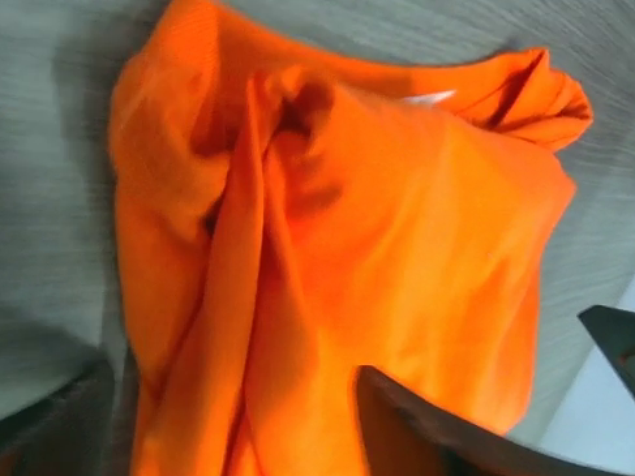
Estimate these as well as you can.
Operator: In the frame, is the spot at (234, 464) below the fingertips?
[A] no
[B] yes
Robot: B
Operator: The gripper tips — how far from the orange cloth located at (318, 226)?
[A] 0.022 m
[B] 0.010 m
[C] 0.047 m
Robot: C
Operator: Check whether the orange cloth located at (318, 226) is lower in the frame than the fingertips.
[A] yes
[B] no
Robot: B
